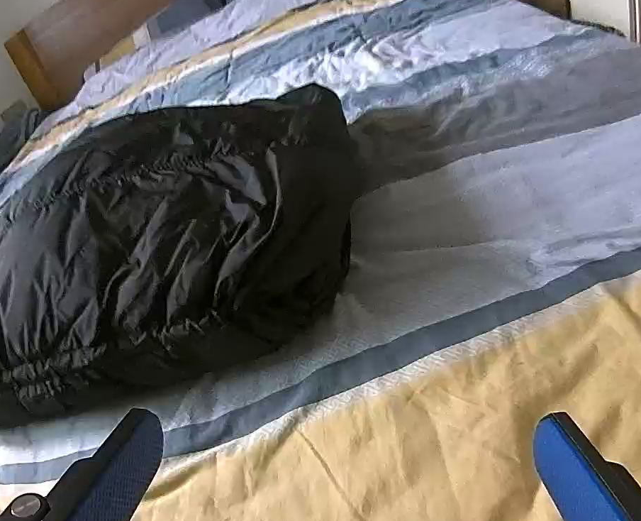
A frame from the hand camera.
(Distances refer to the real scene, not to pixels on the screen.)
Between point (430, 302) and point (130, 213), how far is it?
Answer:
Approximately 247 mm
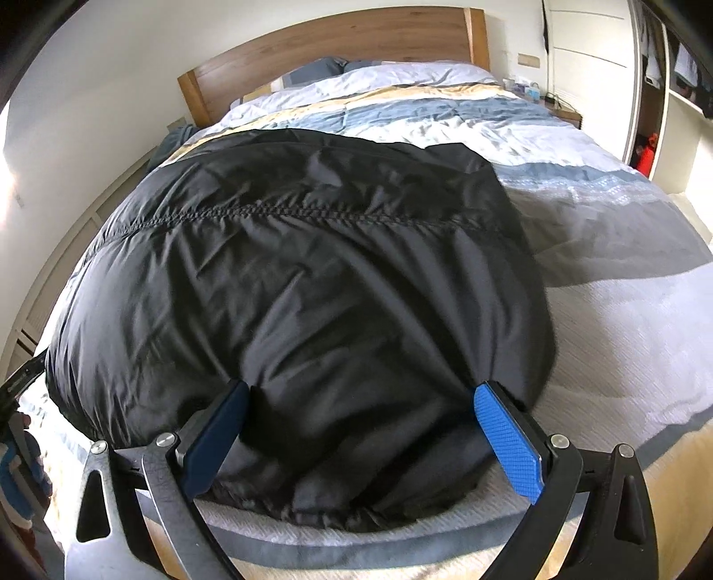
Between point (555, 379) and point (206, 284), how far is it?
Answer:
Approximately 242 mm
